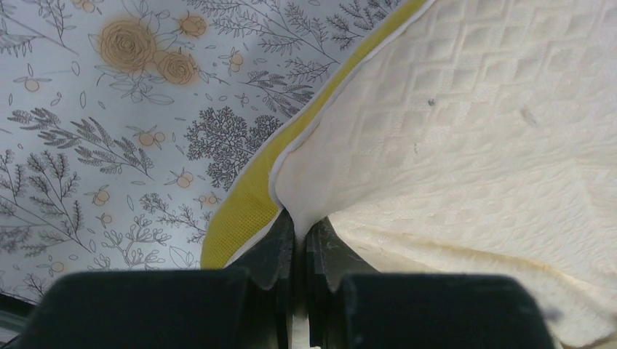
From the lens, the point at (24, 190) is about 24.7 cm away.
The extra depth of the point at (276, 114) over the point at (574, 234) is 8.6 cm.
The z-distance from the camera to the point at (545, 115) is 15.9 cm.
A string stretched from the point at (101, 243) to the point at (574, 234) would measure 36.4 cm.
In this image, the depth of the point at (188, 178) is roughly 28.1 cm.
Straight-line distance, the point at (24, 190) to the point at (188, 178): 12.4 cm.
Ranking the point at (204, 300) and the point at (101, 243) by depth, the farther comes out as the point at (101, 243).
